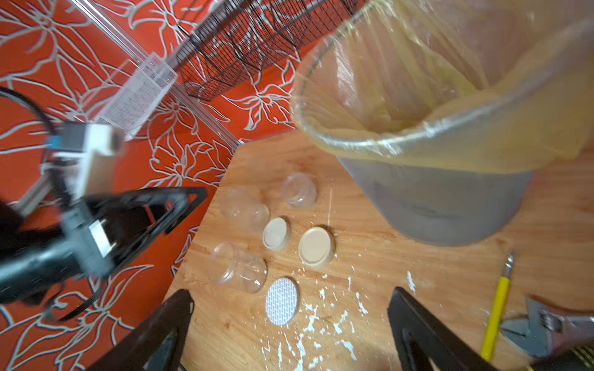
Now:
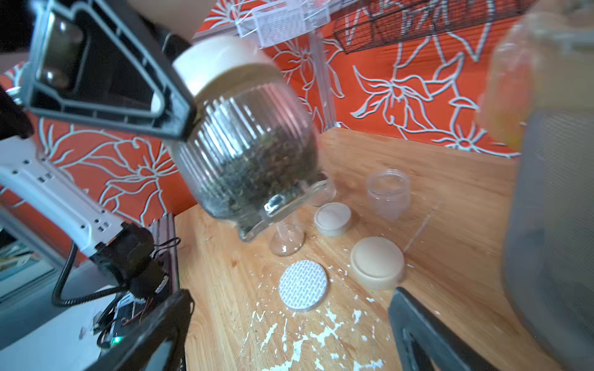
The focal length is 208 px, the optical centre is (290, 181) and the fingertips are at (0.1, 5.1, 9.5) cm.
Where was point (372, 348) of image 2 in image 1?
[339, 307]
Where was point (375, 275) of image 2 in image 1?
[320, 257]
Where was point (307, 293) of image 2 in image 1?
[288, 305]
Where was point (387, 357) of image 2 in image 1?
[348, 305]
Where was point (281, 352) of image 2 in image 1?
[293, 358]
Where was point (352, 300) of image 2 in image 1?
[315, 285]
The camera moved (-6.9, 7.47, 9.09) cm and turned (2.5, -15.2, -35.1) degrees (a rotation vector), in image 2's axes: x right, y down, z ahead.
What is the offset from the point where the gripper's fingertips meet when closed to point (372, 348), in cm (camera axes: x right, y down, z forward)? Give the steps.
Match in image 1: (339, 307)
Lens distortion: small, but non-square pixels can throw off triangulation
Estimated depth ≈ 26.2 cm
Right of the camera ≈ 10.3 cm
Down from the camera ≈ 19.8 cm
From the fingertips = (right, down, depth) - fingertips = (10.3, 19.8, 26.2) - (0.1, 5.1, 9.5) = (10.2, 14.7, 16.7) cm
Is that point where the fingertips would close? no
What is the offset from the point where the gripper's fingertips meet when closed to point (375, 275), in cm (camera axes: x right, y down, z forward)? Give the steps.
Match in image 1: (320, 257)
Lens distortion: small
Corrected for the turn = (320, 257) rotated by (-2.5, 15.2, 35.1) degrees = (320, 291)
Shift in x = 320 - 375 = -55 px
Pixels from centre = 320 - 290 = 30 px
Depth = (focal length × move right - pixels from centre × move ahead) / shift = (208 × (-6.9) - 30 × 9.09) / (-55) = (-1435.2 - 272.7) / (-55) = -1707.9 / (-55) = 31.1 cm
Right of the camera ≈ 12.7 cm
Down from the camera ≈ 13.1 cm
From the fingertips = (right, down, depth) - fingertips = (12.7, 13.1, 31.1) - (0.1, 5.1, 9.5) = (12.6, 8.0, 21.6) cm
Is that point where the fingertips would close? no
